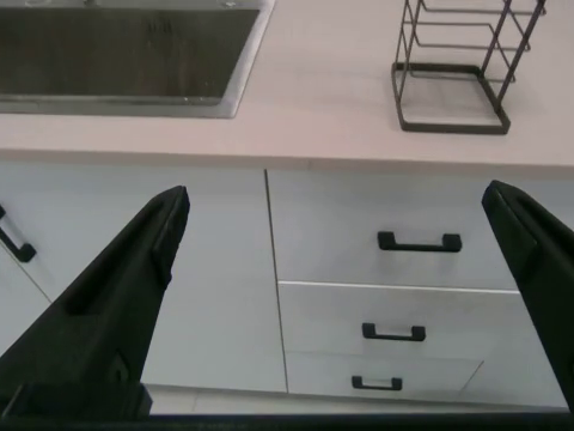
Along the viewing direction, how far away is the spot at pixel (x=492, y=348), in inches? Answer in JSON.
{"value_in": 26}

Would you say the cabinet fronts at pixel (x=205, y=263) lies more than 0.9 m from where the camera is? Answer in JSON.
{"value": false}

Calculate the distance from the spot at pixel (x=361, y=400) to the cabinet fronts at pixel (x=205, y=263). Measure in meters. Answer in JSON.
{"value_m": 0.63}

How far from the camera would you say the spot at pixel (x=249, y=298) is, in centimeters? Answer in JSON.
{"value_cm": 57}

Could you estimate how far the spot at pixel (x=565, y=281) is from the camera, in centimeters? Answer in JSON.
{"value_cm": 9}

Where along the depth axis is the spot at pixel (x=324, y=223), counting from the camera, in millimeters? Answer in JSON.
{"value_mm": 448}

